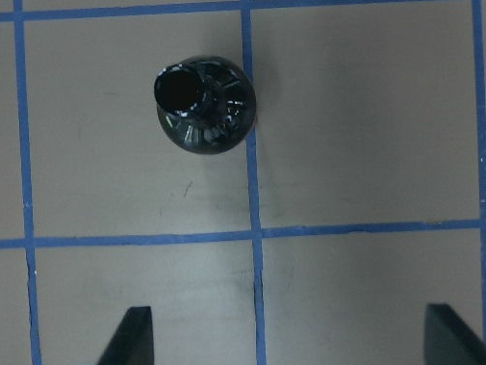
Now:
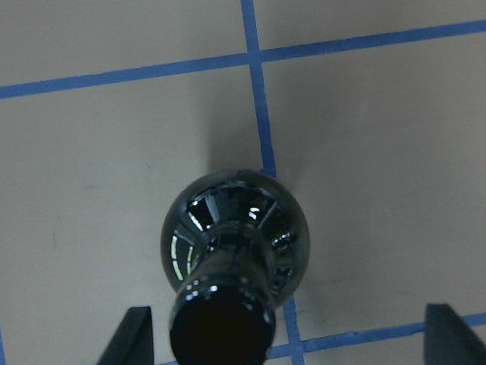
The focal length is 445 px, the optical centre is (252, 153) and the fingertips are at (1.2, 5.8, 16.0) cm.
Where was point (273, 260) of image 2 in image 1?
[225, 109]
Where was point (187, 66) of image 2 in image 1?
[193, 7]
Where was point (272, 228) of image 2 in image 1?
[231, 94]
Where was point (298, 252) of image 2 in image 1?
[246, 119]
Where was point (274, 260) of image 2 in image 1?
[225, 109]
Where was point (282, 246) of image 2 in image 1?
[234, 108]
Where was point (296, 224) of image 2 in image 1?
[249, 97]
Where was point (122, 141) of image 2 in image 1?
[138, 60]
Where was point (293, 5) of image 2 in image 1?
out of view
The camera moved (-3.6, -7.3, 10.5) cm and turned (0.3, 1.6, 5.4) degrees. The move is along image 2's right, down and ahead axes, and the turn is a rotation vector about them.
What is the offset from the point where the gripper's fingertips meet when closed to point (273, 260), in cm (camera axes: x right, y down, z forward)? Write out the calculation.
Same point in image 1: (225, 109)
Lens distortion: small
With the camera's turn undone = (225, 109) rotated by (-0.3, -1.6, -5.4) degrees = (209, 115)
Parallax in y = 115 − 260 = -145 px
Pixels from centre = 115 − 153 = -38 px
Depth = (focal length × move down − pixels from centre × move ahead) ÷ parallax = (445 × (-7.3) − (-38) × 10.5) ÷ (-145) = (-3248.5 − (-399)) ÷ (-145) = -2849.5 ÷ (-145) = 19.7 cm
Right of the camera = (x − centre x) × depth ÷ focal length = (273 − 252) × 19.7 ÷ 445 = 0.9 cm
Down from the camera = (y − centre y) × depth ÷ focal length = (260 − 153) × 19.7 ÷ 445 = 4.7 cm
From the fingertips = (right, down, depth) − fingertips = (0.9, 4.7, 19.7) − (1.2, 5.8, 16.0) = (-0.3, -1.1, 3.7) cm
Between the fingers? no
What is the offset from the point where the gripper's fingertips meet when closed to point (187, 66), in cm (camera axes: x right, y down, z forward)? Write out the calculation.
Same point in image 1: (193, 7)
Lens distortion: small
With the camera's turn undone = (193, 7) rotated by (-0.3, -1.6, -5.4) degrees = (167, 16)
Parallax in y = 16 − 66 = -50 px
Pixels from centre = 16 − 153 = -137 px
Depth = (focal length × move down − pixels from centre × move ahead) ÷ parallax = (445 × (-7.3) − (-137) × 10.5) ÷ (-50) = (-3248.5 − (-1438.5)) ÷ (-50) = -1810 ÷ (-50) = 36.2 cm
Right of the camera = (x − centre x) × depth ÷ focal length = (187 − 252) × 36.2 ÷ 445 = -5.3 cm
Down from the camera = (y − centre y) × depth ÷ focal length = (66 − 153) × 36.2 ÷ 445 = -7.1 cm
From the fingertips = (right, down, depth) − fingertips = (-5.3, -7.1, 36.2) − (1.2, 5.8, 16.0) = (-6.5, -12.9, 20.2) cm
Between the fingers? no
